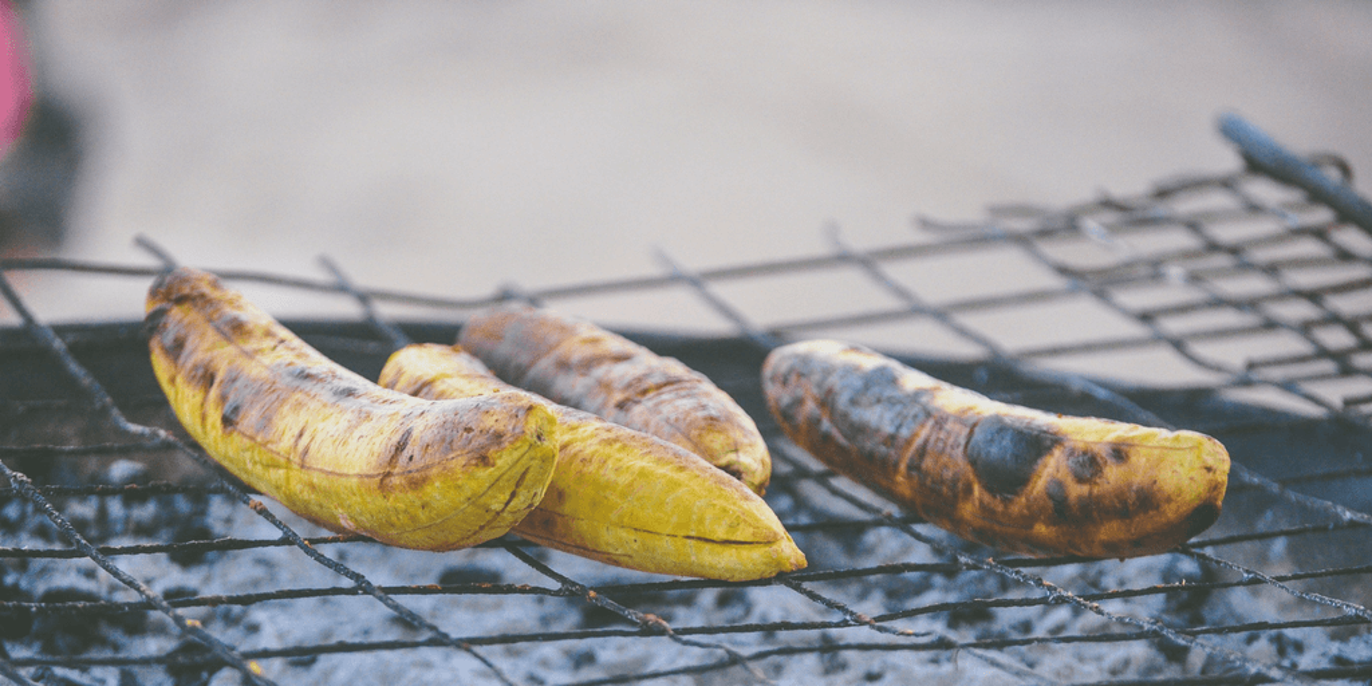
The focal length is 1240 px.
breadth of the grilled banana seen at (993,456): 0.04 m
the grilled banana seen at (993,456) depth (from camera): 0.40 m
